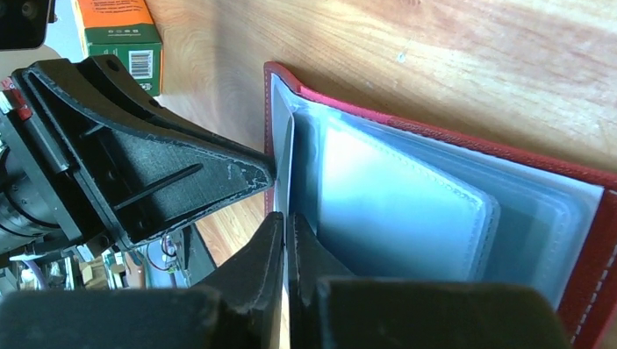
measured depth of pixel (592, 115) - 0.079 m.
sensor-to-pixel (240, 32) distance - 0.208 m.
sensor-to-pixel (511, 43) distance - 0.089 m.
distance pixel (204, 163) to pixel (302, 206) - 0.054 m.
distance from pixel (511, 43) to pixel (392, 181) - 0.049 m.
